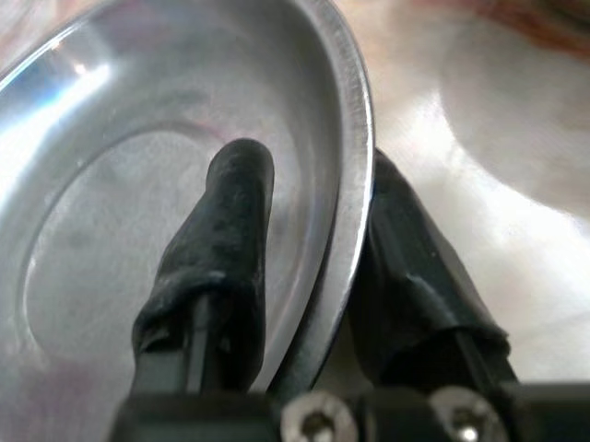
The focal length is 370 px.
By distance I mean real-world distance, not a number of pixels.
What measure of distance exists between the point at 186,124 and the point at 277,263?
0.078 metres

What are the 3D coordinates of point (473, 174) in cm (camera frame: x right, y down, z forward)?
(4.7, -1.1, 9.8)

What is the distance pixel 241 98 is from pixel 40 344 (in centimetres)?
11.1

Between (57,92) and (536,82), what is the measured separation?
0.190 metres

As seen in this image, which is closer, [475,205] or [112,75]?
[475,205]

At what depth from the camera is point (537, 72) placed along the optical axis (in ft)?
0.335

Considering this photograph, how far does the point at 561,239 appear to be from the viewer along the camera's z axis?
0.083 meters

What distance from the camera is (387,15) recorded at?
0.128 meters

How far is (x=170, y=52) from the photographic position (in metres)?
0.153

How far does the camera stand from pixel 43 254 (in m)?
0.151

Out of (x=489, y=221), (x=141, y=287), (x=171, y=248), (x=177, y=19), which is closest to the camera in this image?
(x=171, y=248)

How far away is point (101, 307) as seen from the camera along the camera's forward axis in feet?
0.408

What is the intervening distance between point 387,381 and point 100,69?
176 mm

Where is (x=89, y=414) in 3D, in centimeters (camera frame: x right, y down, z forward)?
(-5.9, 5.7, 10.6)

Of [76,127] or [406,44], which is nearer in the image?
[406,44]

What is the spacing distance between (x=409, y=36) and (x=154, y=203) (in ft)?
0.348

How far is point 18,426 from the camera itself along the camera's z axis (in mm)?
111

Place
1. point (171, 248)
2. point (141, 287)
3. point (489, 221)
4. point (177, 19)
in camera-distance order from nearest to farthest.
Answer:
1. point (171, 248)
2. point (489, 221)
3. point (141, 287)
4. point (177, 19)

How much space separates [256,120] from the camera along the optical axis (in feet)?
0.419

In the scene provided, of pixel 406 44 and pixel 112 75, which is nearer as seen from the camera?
pixel 406 44

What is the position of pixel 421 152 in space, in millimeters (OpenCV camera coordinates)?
(36, -18, 106)

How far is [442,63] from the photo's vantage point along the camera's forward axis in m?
0.116
